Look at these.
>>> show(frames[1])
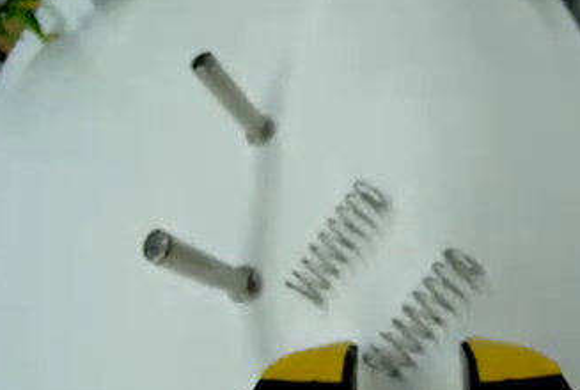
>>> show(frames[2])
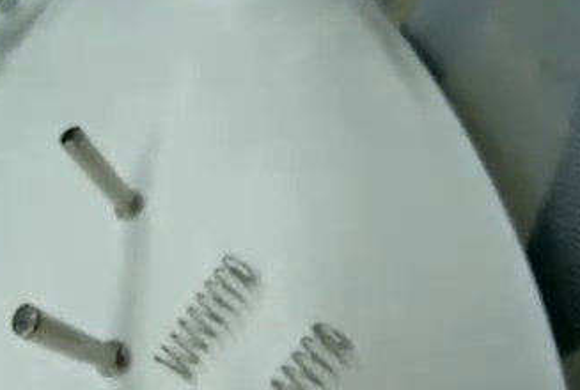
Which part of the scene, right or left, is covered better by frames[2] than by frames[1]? Right
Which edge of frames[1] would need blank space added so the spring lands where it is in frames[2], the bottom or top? Top
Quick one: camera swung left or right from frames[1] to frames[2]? Right
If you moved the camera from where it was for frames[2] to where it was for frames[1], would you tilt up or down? Down
